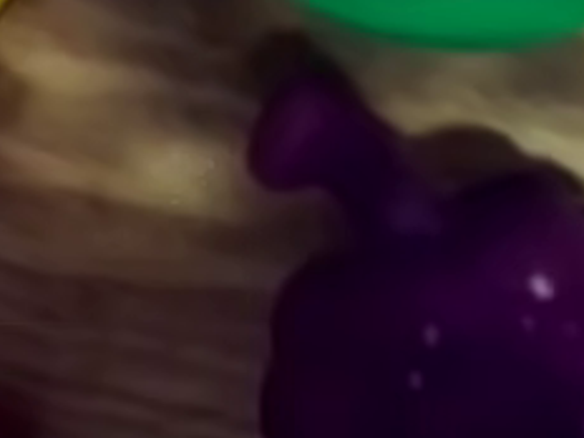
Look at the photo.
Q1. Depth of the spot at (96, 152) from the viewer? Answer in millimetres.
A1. I'd say 171 millimetres.

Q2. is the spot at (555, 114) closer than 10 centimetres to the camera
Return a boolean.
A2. False

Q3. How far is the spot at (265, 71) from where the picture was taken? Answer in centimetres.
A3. The spot at (265, 71) sits about 16.3 centimetres away.

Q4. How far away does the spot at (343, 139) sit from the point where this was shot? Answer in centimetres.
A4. I'd say 12.5 centimetres.

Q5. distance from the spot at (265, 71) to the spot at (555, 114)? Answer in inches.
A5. Just about 1.9 inches.

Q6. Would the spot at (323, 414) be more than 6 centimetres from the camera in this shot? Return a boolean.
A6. True

